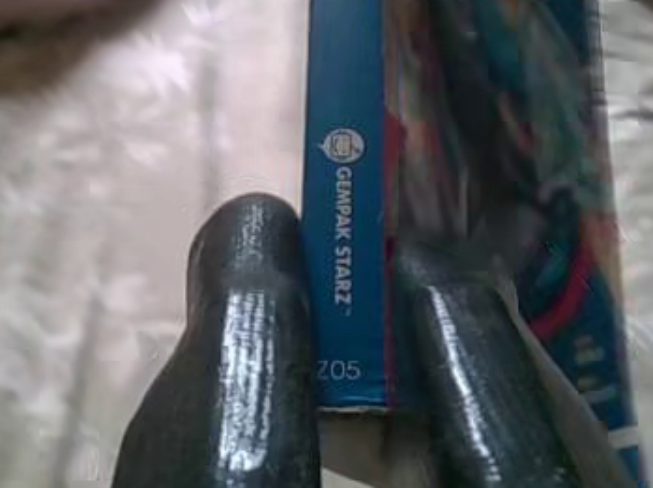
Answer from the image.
Prompt: How do the surface at <135, 346> and the surface at <406, 292> compare, which is closer to the camera? Answer in JSON.
Response: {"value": "surface at <406, 292>"}

Prompt: Tell me how far into the scene the surface at <384, 206> sits, measured from the camera. [centimeters] Answer in JSON.
Response: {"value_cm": 8.6}

Prompt: The surface at <378, 421> is how far from the camera? [centimeters] Answer in JSON.
Response: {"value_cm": 7.8}

Prompt: Which has the larger depth value, the surface at <191, 341> or the surface at <98, 0>? Answer in JSON.
Response: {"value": "surface at <98, 0>"}

